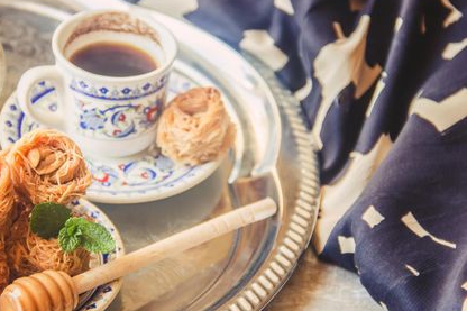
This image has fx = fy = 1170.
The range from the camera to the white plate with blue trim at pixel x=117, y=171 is 66.1 centimetres.
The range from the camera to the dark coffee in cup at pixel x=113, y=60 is 67.3 centimetres.
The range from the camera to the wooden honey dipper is 54.8 centimetres.
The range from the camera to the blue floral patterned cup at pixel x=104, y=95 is 64.0 centimetres.
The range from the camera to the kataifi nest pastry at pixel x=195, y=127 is 64.8 centimetres.
